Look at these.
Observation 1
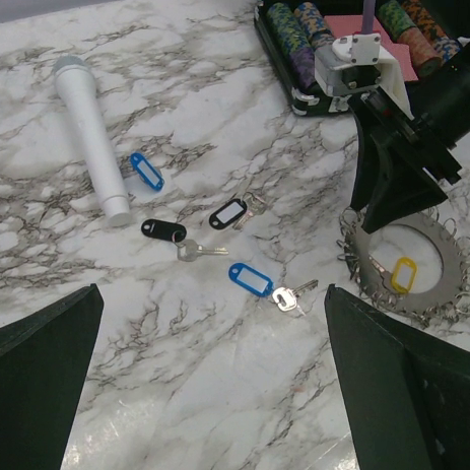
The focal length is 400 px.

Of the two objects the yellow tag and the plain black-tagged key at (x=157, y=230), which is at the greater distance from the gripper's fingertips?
The yellow tag.
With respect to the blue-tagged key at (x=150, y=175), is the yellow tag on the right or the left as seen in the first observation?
Right.
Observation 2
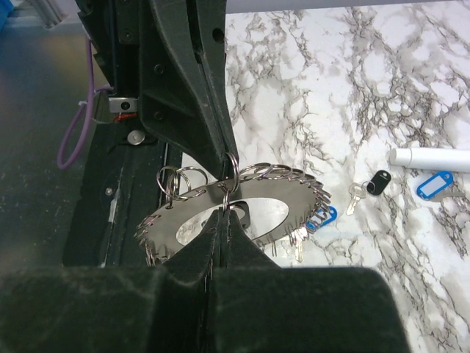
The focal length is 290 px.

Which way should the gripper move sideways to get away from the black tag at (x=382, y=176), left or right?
Left.
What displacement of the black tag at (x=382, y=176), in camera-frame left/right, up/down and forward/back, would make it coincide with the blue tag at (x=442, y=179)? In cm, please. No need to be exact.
7 centimeters right, 0 centimeters down, 3 centimeters back.
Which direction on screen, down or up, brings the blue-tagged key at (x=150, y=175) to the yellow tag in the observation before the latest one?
Down.
